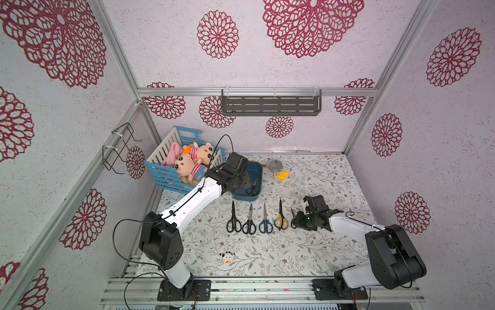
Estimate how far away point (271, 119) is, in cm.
113.0
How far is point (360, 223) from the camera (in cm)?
55.6
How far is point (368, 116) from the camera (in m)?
1.043
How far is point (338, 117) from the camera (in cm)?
111.3
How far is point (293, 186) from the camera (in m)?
1.078
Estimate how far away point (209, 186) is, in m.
0.556
